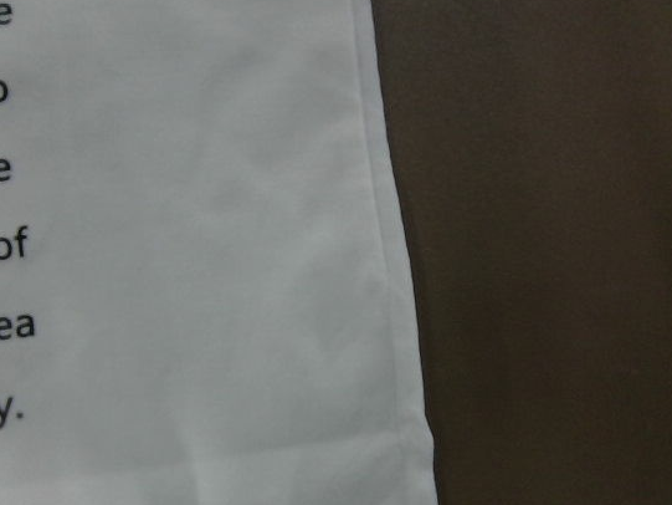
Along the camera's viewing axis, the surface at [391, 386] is 15.6 cm out.
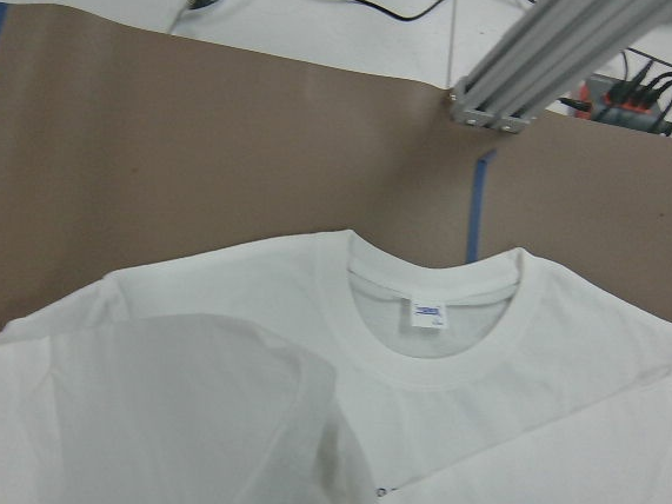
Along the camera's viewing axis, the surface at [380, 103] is 46.3 cm out.
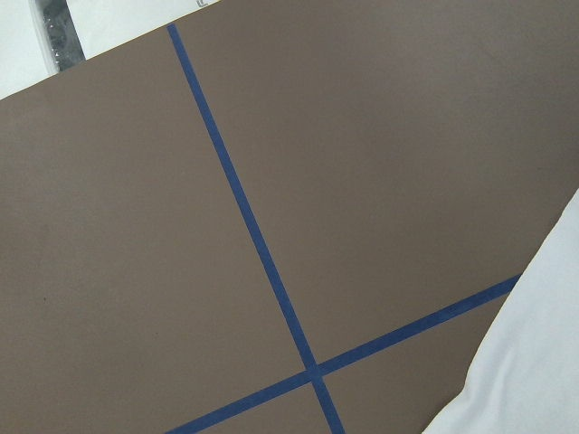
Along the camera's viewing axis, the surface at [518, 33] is 41.6 cm out.
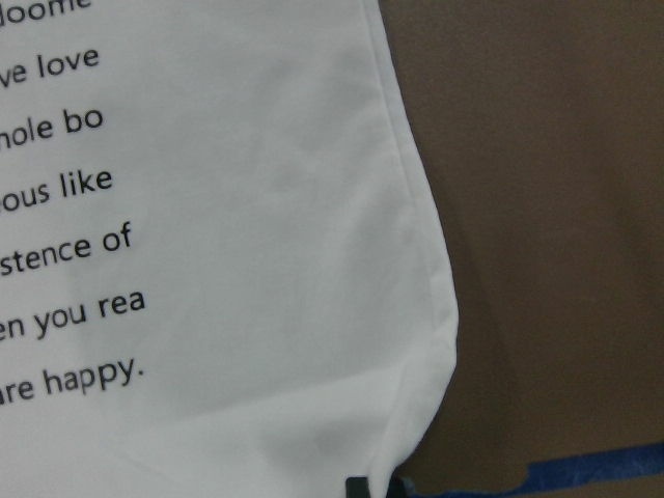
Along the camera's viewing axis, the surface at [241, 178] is 16.9 cm out.
